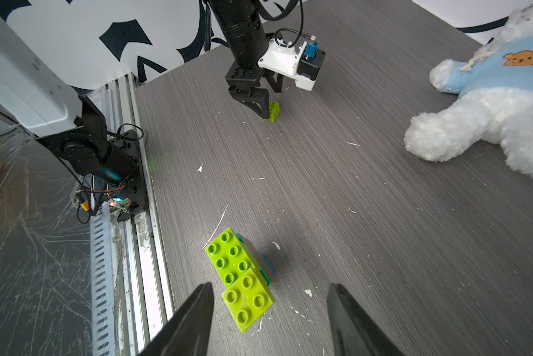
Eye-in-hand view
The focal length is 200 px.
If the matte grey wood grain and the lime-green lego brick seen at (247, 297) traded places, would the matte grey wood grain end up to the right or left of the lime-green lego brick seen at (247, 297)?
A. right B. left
B
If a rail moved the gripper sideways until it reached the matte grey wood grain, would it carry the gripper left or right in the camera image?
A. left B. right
B
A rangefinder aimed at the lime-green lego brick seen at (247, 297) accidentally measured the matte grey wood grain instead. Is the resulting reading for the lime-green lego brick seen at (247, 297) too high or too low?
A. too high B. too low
A
